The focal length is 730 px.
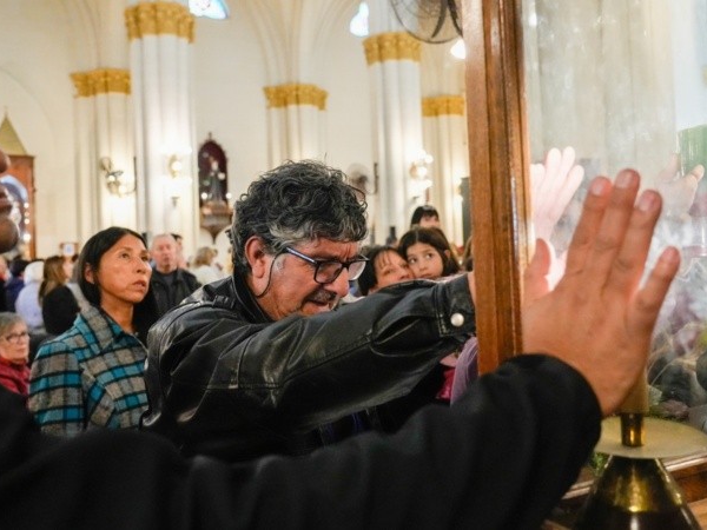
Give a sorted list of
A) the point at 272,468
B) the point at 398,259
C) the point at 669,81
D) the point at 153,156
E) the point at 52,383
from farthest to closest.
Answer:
the point at 153,156 > the point at 398,259 > the point at 52,383 > the point at 669,81 > the point at 272,468

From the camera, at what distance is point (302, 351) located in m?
1.19

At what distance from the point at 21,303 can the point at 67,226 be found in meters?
10.2

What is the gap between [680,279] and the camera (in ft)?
3.72

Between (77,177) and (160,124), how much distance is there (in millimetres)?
4928

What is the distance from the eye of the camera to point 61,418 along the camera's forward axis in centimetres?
275

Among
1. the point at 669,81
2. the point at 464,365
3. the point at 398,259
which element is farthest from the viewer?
the point at 398,259

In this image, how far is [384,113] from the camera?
46.1 feet

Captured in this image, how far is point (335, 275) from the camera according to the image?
1768 mm

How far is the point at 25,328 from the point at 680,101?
4247mm

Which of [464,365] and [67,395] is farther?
[67,395]

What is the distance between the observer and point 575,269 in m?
0.73

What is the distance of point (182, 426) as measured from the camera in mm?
1428

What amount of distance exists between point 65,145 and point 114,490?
1686cm

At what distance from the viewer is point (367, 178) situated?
19.9m

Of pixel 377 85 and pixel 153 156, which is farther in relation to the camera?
pixel 377 85

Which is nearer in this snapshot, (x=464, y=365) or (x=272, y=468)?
(x=272, y=468)

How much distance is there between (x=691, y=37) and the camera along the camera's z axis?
1277 millimetres

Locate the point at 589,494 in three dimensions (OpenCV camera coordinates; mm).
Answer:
(349, 339, 1090)

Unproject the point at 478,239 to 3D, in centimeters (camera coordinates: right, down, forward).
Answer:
(16, -3, 95)

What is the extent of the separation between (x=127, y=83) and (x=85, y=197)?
2635mm

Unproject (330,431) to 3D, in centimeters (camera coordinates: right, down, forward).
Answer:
(-5, 39, 171)

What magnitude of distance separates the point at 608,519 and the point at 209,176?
1700 cm
